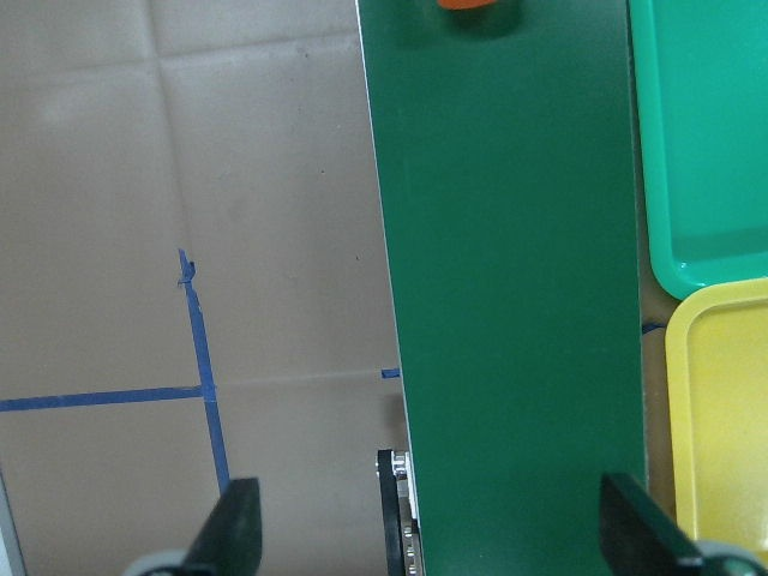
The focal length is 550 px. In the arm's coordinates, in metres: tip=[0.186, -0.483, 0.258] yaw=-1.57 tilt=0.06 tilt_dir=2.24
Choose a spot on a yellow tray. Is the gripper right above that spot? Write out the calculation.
Yellow tray: at (718, 329)
Where the gripper would land: (421, 343)
Gap right in the picture ≈ 0.215 m
Gap up in the picture ≈ -0.006 m (as if seen from straight overhead; perspective puts the point's pixel above the landing spot)
Picture right, in the arm's axes = (cos(yaw), sin(yaw)) = (cos(-1.57), sin(-1.57)) = (0.001, -1.000)
Picture up, in the arm's axes = (-sin(yaw), cos(yaw)) = (1.000, 0.001)
Move = gap right * picture right + gap up * picture up = 0.215 * (0.001, -1.000) + (-0.006) * (1.000, 0.001) = (-0.006, -0.215) m
New position = tip + move = (0.186, -0.483) + (-0.006, -0.215) = (0.180, -0.698) m
Length of the move = sqrt((-0.006)^2 + (-0.215)^2) = 0.215 m
Lined up (within 0.02 m)? 0.215 >= 0.02, so no
